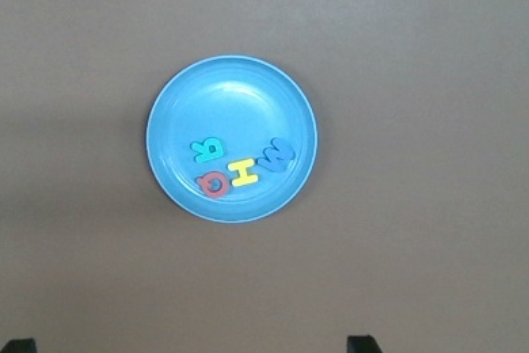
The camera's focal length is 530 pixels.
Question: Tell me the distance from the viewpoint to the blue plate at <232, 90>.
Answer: 24.1 inches

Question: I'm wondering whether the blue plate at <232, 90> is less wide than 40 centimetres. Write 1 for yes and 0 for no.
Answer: 1

